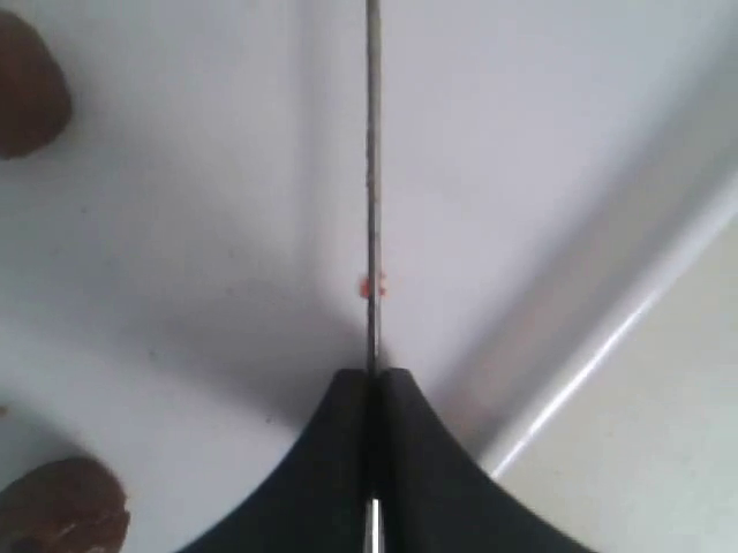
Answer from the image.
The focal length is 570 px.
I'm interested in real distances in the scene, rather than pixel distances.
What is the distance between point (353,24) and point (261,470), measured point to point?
Roughly 9.2 cm.

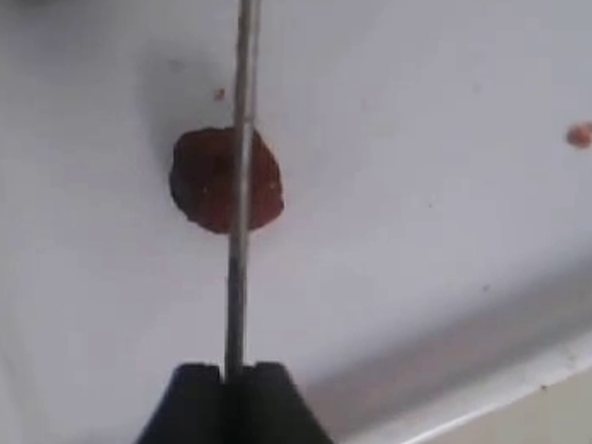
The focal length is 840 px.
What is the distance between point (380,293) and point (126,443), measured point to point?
Roughly 6.5 cm.

